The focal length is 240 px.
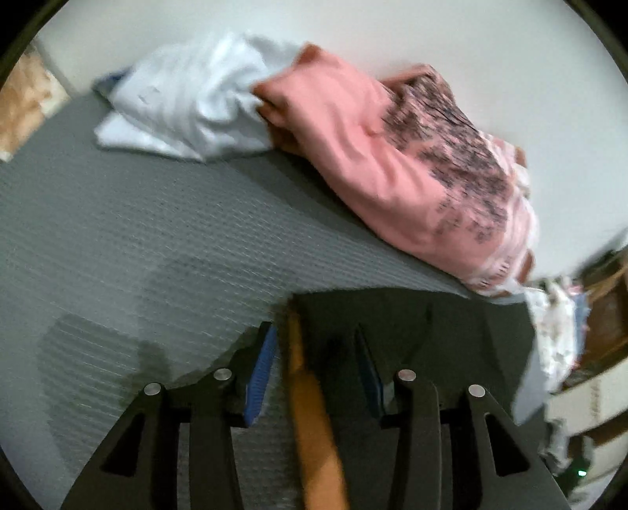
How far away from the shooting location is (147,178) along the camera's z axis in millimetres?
127

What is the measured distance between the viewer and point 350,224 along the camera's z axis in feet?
0.701

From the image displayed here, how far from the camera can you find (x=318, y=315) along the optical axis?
139 millimetres

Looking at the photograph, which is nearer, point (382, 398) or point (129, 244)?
point (382, 398)

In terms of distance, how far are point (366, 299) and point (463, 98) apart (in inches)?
12.51

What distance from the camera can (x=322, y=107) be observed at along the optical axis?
139 mm

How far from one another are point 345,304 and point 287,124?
130 millimetres

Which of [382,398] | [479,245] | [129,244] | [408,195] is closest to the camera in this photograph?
[382,398]

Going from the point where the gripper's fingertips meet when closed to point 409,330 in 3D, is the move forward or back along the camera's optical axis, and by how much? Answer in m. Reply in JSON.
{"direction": "forward", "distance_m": 0.044}

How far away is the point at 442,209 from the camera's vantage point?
0.602 ft

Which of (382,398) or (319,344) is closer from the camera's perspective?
(382,398)

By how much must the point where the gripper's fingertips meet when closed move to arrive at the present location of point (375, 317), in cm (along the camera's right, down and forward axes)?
(4.2, 0.1, 3.2)

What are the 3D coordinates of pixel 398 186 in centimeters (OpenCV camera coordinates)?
(6.4, -6.1, 17.0)

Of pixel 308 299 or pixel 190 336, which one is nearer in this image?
pixel 190 336

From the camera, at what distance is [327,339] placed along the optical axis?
13.2 cm

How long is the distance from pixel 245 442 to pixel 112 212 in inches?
5.88

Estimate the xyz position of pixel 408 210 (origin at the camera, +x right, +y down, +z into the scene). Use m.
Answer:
(0.076, -0.045, 0.182)

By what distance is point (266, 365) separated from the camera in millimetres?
99

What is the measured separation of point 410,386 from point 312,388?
0.060 meters

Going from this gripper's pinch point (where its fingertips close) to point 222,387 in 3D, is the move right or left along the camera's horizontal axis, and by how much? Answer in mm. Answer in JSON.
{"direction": "left", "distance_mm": 31}

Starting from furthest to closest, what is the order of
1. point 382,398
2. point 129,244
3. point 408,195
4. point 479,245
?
1. point 479,245
2. point 408,195
3. point 129,244
4. point 382,398

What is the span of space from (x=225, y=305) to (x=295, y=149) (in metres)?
0.148

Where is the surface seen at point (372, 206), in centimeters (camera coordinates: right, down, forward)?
(4.6, -4.8, 18.4)

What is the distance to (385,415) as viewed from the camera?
0.064m

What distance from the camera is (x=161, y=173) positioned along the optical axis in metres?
0.134

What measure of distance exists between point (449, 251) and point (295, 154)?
182 millimetres

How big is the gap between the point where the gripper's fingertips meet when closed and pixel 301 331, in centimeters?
0.8
